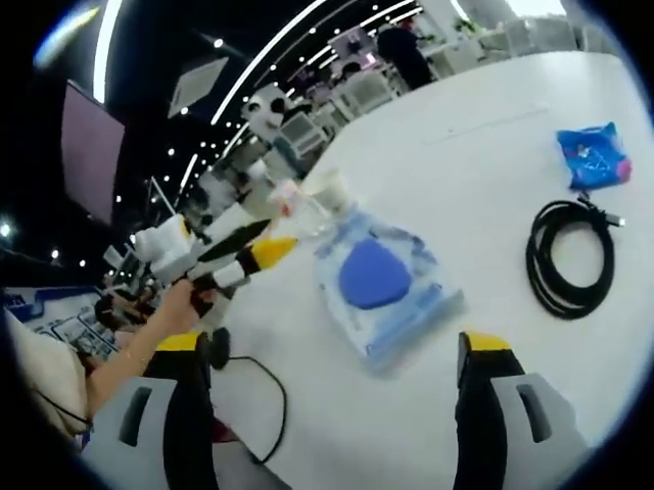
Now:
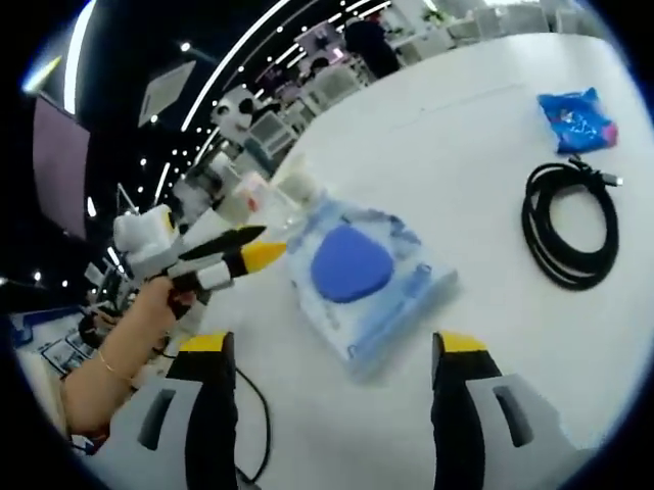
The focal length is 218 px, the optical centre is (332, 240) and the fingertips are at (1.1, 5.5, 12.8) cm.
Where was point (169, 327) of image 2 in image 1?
[192, 324]
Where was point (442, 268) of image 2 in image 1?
[450, 288]
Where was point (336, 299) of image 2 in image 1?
[360, 305]
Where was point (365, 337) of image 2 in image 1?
[381, 339]
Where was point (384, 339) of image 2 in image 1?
[397, 342]
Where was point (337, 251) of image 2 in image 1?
[363, 262]
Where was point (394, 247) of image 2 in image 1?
[414, 264]
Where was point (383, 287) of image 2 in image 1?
[401, 298]
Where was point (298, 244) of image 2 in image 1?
[328, 251]
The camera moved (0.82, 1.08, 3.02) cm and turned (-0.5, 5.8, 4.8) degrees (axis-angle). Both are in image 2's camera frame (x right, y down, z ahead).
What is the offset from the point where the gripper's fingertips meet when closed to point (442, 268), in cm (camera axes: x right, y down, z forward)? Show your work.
Same point in image 1: (450, 288)
Lens distortion: too large to triangulate
Estimated depth ≈ 13.7 cm
Right of the camera ≈ 7.7 cm
Down from the camera ≈ 2.0 cm
From the fingertips = (right, down, depth) - fingertips = (7.7, 2.0, 13.7) - (1.1, 5.5, 12.8) = (6.6, -3.5, 0.9) cm
Between the fingers? no
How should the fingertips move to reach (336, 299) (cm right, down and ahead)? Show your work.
Same point in image 1: (360, 305)
Lens distortion: small
Corrected for the turn = (360, 305) rotated by (0.5, -5.8, -4.8) degrees = (343, 301)
Shift in x = 343 - 336 = 7 px, too small to triangulate
Estimated depth ≈ 19.5 cm
Right of the camera ≈ 0.4 cm
Down from the camera ≈ 5.5 cm
From the fingertips = (right, down, depth) - fingertips = (0.4, 5.5, 19.5) - (1.1, 5.5, 12.8) = (-0.7, 0.0, 6.7) cm
Between the fingers? no
